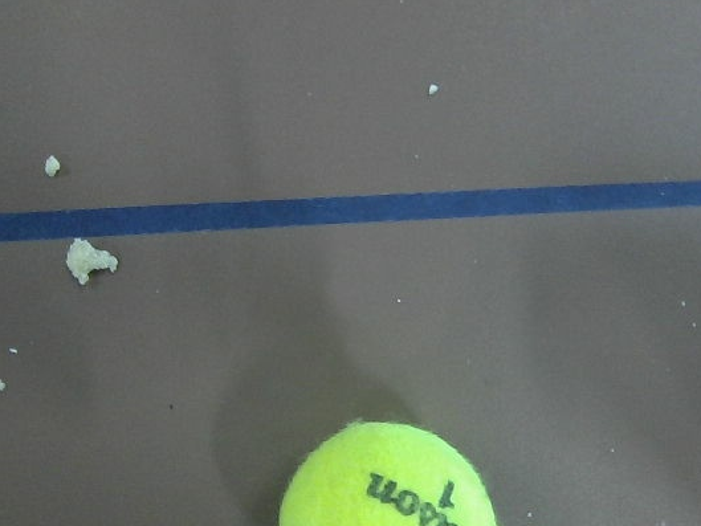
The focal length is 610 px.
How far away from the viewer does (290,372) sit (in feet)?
0.731

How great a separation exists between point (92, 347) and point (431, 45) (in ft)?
0.531

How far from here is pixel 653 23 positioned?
230mm

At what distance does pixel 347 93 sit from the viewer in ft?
0.727

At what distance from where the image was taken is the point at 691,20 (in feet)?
0.758

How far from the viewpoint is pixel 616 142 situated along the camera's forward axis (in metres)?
0.230

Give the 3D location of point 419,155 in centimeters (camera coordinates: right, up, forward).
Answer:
(2.5, 3.9, 22.4)

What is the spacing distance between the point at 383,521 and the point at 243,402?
76 mm

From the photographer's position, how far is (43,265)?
0.215 m

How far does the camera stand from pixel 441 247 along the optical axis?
226 millimetres

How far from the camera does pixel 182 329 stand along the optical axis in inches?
8.64

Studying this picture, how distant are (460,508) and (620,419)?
0.095m

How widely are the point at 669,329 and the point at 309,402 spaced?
14.0cm

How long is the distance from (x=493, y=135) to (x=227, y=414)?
140 millimetres

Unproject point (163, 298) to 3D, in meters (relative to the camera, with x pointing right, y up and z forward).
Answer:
(-0.066, -0.013, 0.219)

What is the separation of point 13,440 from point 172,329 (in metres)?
0.068

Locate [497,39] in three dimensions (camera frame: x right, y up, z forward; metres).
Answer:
(0.054, 0.082, 0.225)

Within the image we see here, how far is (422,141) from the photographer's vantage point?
0.736 ft
